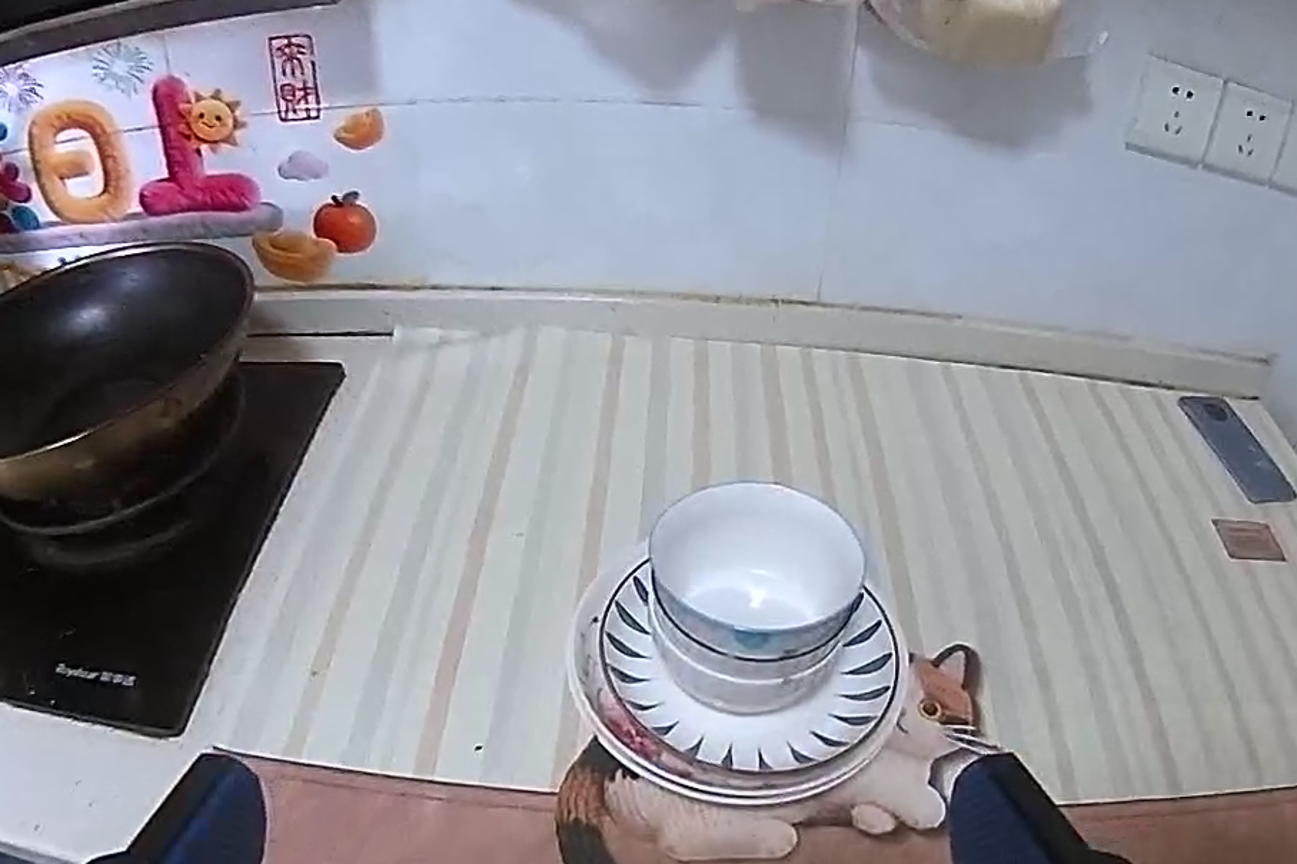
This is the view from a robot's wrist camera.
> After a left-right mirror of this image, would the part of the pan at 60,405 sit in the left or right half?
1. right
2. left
1
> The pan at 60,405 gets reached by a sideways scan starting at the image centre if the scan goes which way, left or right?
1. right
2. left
2
